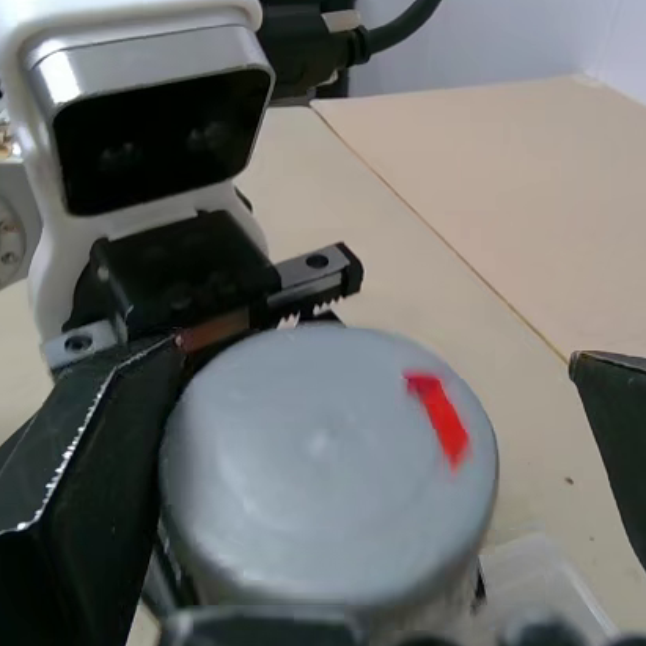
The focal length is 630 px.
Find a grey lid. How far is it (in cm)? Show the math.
Location: (310, 484)
Edge pixels: (161, 454), (496, 481)
Apparent span = sqrt((496 - 161)^2 + (481 - 454)^2) = 336 px
Actual span ≈ 4.5 cm
Distance from the camera = focal length * actual span / apparent span = 630 * 4.5 / 336 = 8.4 cm
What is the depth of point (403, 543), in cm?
7.3
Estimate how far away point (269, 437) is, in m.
0.08
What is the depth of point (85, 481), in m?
0.06
